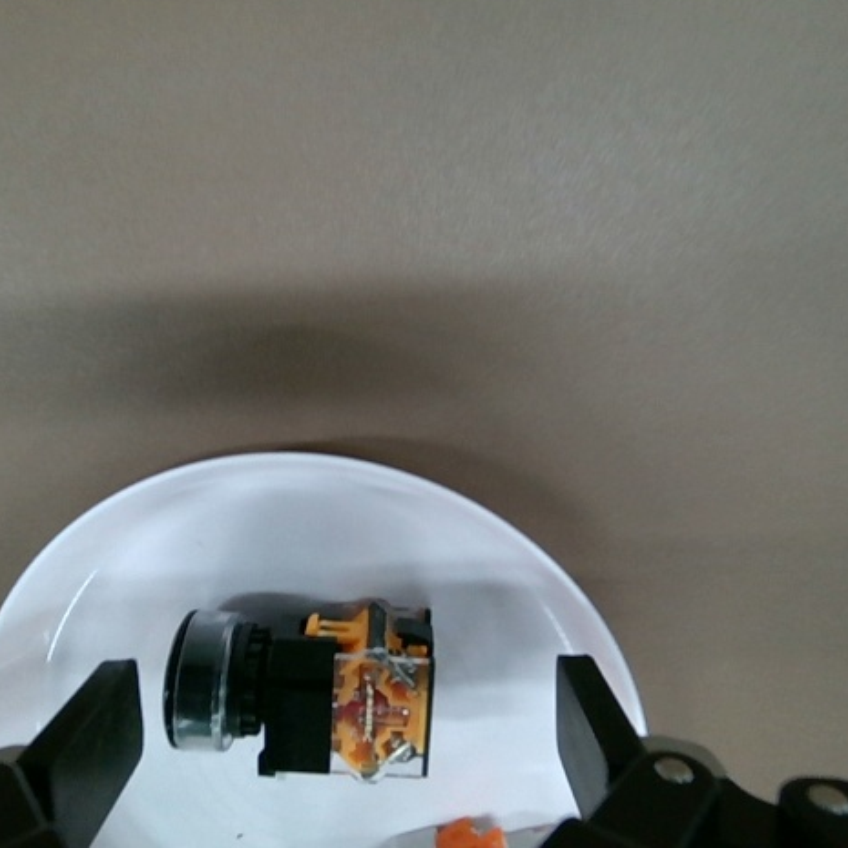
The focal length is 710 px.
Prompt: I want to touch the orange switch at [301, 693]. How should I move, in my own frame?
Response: 1.2 centimetres left, 1.3 centimetres down, 1.3 centimetres forward.

